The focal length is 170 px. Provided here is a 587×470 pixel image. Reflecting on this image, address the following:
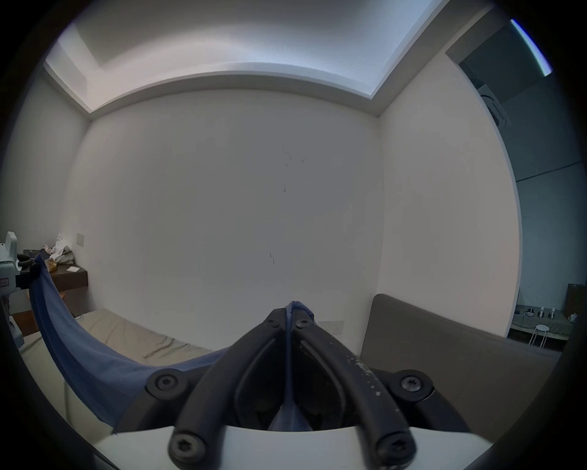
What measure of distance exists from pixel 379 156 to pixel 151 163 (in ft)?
5.32

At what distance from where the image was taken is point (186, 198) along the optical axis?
903mm

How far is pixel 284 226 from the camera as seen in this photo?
0.95 meters

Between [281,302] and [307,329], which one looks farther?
[281,302]

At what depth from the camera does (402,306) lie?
696 millimetres

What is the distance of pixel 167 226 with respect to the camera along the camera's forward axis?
87.5cm

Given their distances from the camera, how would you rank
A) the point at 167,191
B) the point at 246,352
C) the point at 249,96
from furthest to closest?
the point at 249,96, the point at 167,191, the point at 246,352

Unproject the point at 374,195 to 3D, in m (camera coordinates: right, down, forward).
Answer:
(0.527, -0.256, 1.031)

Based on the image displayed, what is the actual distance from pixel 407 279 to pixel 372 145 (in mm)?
923

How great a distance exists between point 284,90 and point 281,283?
1.36 meters

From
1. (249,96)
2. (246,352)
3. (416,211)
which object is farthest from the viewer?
(249,96)

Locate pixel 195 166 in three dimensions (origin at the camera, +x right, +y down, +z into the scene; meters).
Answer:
(-0.612, -0.433, 0.921)

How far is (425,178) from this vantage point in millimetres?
683

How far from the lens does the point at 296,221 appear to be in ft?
3.16

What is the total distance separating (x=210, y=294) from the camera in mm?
879

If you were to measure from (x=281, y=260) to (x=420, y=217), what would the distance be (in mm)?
768

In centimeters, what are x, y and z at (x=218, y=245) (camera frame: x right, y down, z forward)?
(-42.0, 5.6, 90.7)

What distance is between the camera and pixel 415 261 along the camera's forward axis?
714 millimetres

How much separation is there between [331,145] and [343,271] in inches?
31.59

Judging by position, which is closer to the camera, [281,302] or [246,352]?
[246,352]

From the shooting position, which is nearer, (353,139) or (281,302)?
(281,302)

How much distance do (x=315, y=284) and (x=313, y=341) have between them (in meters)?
0.91

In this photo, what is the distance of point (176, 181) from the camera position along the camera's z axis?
2.950 feet
